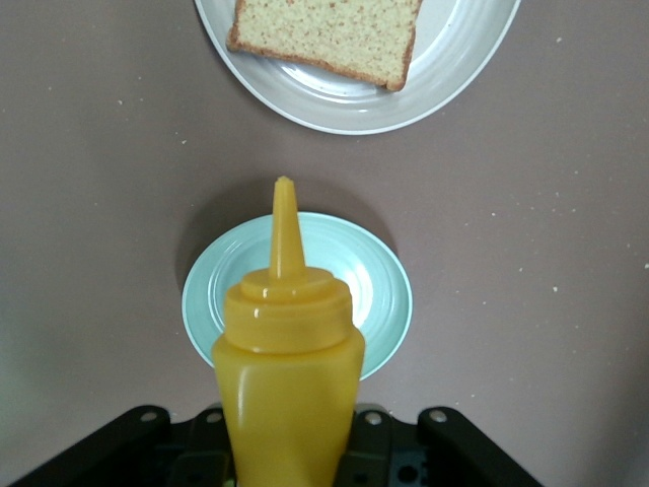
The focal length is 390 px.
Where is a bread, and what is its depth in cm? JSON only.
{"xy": [359, 40], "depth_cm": 24.4}
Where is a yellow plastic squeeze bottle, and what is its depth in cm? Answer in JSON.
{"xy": [287, 354], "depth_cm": 9.6}
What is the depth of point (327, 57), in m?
0.247
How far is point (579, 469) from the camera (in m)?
0.531
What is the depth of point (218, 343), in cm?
10.2
